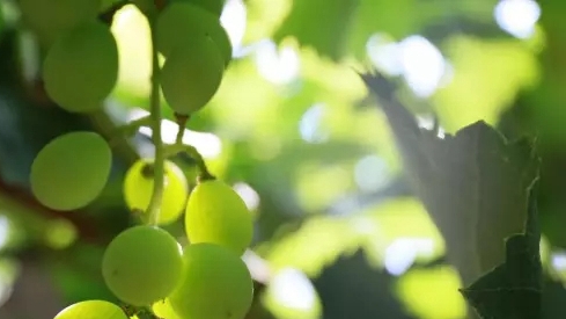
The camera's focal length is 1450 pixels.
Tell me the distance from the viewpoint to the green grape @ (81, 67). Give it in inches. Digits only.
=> 11.8
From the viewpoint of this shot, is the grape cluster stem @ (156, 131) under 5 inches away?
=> no
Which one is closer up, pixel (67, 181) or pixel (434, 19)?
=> pixel (67, 181)
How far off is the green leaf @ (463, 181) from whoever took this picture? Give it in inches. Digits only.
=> 13.2
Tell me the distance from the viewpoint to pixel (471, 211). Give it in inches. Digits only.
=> 13.4
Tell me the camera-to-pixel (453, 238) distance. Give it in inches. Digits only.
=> 13.7
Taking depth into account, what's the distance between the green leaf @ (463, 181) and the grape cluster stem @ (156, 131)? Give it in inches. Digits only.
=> 3.2
